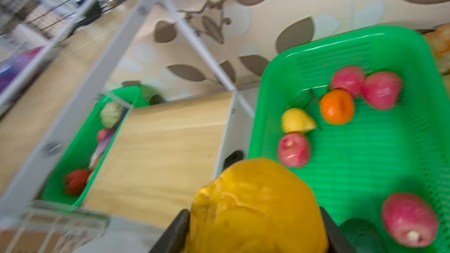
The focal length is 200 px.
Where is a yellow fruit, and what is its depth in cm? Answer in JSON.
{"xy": [257, 242], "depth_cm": 6.2}
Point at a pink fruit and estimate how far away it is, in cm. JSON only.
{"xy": [411, 222], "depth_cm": 23.0}
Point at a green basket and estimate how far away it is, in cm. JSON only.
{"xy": [399, 150], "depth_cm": 31.2}
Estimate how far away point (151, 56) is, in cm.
56.3
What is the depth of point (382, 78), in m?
0.326
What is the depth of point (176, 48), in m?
0.524
